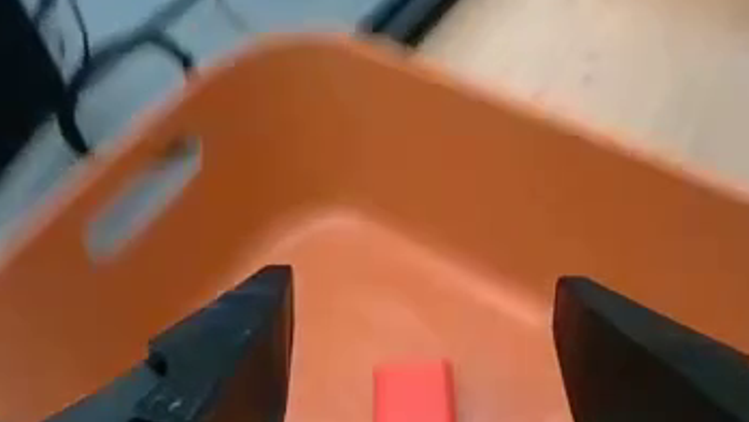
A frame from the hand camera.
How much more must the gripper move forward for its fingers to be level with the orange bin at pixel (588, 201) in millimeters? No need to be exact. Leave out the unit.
95

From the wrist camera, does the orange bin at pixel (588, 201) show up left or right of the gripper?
right

